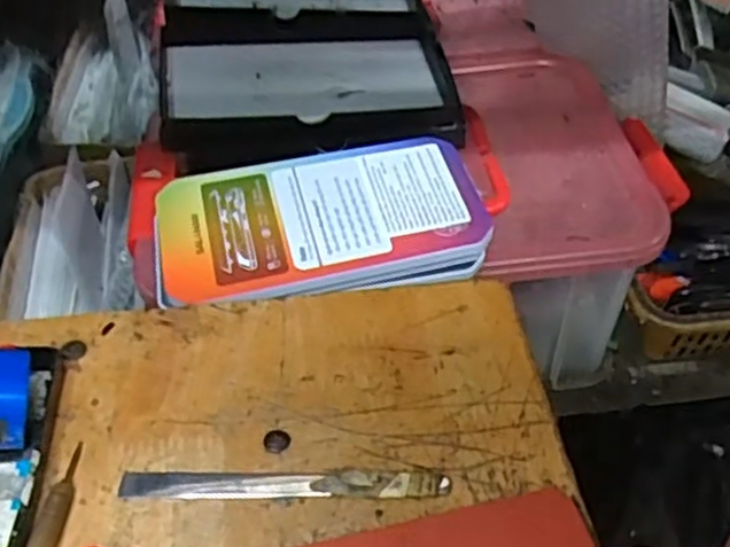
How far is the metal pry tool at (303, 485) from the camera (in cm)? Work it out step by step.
Edges: (118, 487), (451, 483)
True size across the line of sight ≈ 13.1 cm
Size in the image = √((451 − 118)² + (487 − 483)²) = 333 px
Focal length ≈ 790 px
Depth = focal length × true size ÷ size in the image = 790 × 13.1 ÷ 333 = 31.1 cm
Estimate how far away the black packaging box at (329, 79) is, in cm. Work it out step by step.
Edges: (160, 89), (457, 91)
True size across the line of sight ≈ 19.5 cm
Size in the image = √((457 − 160)² + (91 − 89)²) = 297 px
Depth = focal length × true size ÷ size in the image = 790 × 19.5 ÷ 297 = 51.9 cm
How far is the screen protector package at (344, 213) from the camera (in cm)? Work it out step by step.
Edges: (154, 243), (486, 206)
True size across the line of sight ≈ 18.5 cm
Size in the image = √((486 − 154)² + (243 − 206)²) = 334 px
Depth = focal length × true size ÷ size in the image = 790 × 18.5 ÷ 334 = 43.8 cm
